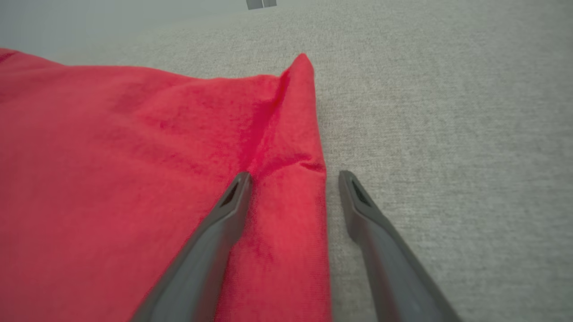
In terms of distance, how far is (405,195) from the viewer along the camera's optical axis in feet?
0.314

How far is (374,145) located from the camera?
112 millimetres

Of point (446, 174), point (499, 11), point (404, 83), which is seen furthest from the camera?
point (499, 11)

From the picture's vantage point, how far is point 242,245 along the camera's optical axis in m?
0.088

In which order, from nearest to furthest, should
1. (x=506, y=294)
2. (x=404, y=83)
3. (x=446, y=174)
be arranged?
(x=506, y=294) < (x=446, y=174) < (x=404, y=83)

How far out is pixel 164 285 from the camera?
0.058m

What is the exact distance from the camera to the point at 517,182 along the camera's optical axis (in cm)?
9.1

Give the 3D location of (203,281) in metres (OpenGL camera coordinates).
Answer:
(-0.024, -0.035, -0.062)

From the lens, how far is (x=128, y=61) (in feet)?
0.738

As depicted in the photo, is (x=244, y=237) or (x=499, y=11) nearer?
(x=244, y=237)

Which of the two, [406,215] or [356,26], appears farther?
[356,26]

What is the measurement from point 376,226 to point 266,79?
8.6cm

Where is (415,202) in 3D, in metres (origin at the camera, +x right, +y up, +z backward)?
(0.055, -0.018, -0.094)

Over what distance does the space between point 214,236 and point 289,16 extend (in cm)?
24.0

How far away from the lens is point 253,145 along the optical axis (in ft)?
0.369

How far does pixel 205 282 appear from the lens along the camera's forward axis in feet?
0.205

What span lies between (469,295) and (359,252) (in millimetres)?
39

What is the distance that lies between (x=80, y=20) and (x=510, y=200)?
975 mm

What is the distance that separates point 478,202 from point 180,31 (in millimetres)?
317

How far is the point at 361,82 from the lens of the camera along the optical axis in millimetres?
140

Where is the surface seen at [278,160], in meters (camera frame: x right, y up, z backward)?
(-0.004, 0.000, -0.101)

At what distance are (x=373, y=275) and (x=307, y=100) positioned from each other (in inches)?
3.11

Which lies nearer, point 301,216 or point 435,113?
point 301,216
